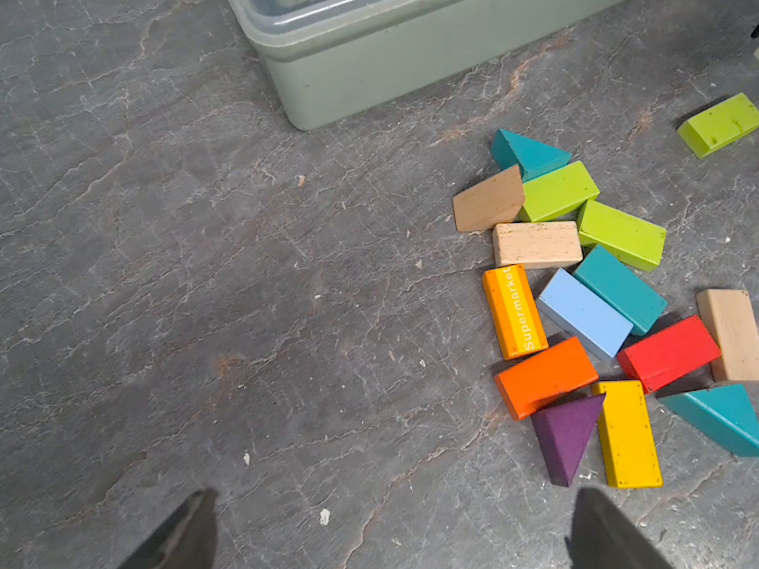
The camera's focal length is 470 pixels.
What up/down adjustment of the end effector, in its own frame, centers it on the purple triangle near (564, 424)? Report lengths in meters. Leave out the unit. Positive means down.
0.119

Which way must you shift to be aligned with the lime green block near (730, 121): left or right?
right

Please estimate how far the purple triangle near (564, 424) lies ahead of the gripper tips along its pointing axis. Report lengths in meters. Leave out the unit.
0.146

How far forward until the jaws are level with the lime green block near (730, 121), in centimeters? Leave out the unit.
32.3

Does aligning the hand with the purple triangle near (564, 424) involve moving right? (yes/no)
yes

